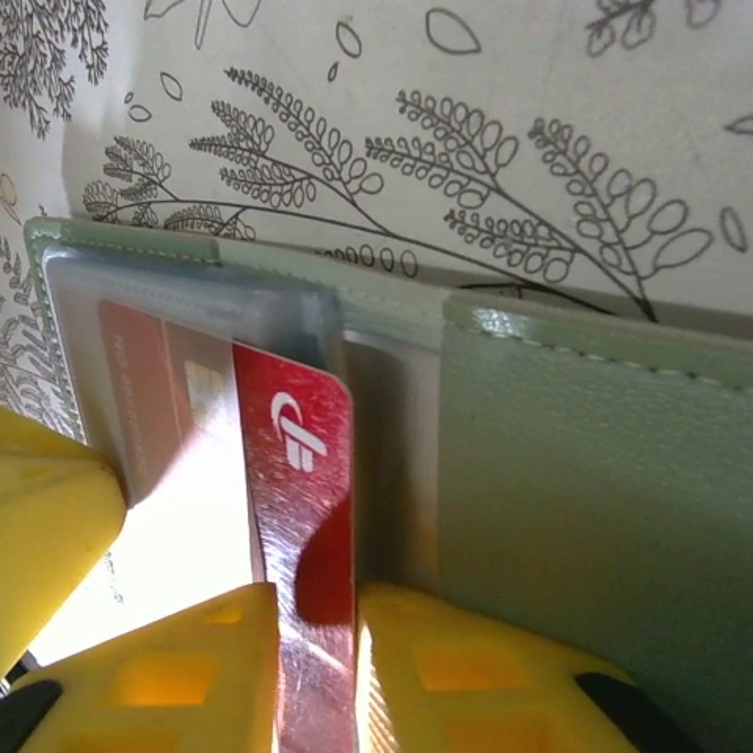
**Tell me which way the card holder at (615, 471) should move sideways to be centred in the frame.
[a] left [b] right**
a

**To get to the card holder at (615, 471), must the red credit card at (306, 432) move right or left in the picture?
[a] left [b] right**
b

